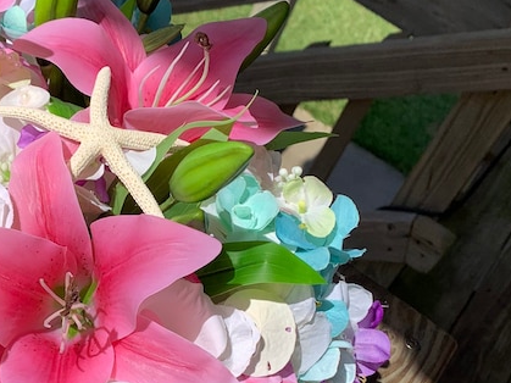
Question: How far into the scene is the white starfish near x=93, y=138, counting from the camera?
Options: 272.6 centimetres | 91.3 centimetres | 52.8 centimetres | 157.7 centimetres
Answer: 52.8 centimetres

